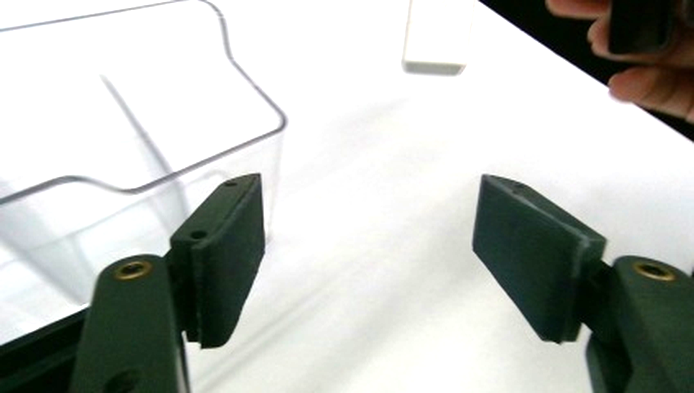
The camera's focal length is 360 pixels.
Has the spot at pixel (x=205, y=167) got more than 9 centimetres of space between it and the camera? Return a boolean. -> true
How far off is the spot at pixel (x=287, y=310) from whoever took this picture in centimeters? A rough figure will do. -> approx. 18 centimetres
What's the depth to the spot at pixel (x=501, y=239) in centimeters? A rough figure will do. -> approx. 9 centimetres
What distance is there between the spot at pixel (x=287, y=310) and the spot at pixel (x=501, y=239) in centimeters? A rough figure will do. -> approx. 12 centimetres
